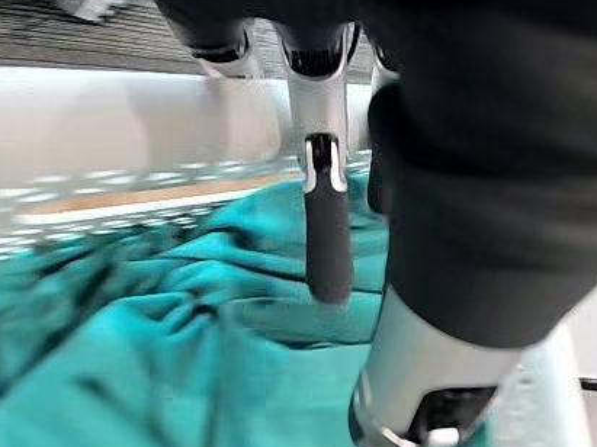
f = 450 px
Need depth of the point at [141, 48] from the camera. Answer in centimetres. 71.7 cm.
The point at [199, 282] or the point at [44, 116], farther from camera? The point at [199, 282].
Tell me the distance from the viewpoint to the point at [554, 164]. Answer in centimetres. 4.7 cm.
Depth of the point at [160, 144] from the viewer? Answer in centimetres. 10.9 cm.
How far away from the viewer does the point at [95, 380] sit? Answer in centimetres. 14.7 cm.
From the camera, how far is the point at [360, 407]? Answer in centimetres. 8.8 cm.
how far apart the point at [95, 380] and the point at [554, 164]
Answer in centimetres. 14.4 cm.
